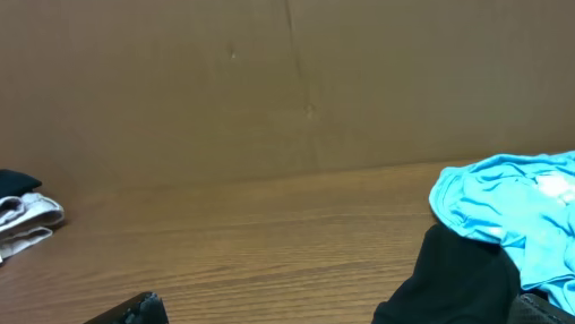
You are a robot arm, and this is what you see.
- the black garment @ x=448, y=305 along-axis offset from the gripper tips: 183 millimeters
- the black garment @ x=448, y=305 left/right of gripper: Right
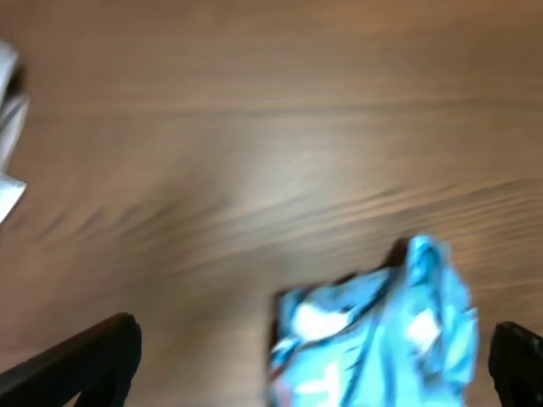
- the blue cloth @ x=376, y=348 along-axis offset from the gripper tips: 153 millimeters
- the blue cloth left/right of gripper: Right
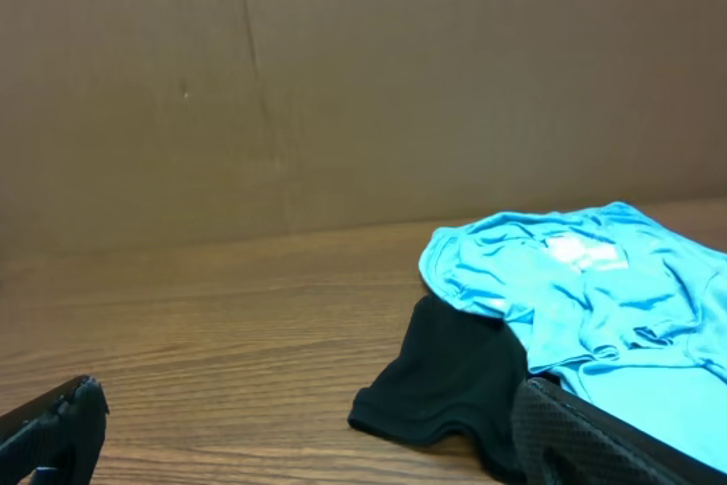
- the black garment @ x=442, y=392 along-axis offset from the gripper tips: 182 millimeters
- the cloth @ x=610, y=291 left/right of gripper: Right
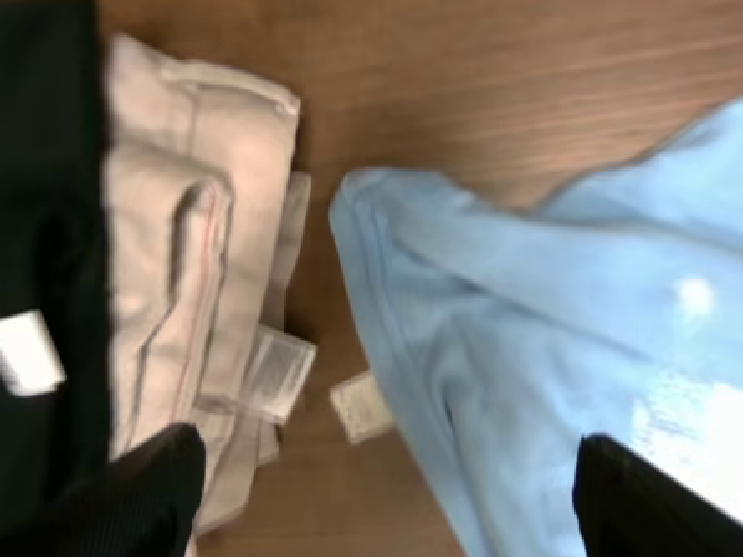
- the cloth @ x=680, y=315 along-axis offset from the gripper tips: 127 millimeters
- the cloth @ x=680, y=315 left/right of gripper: Right
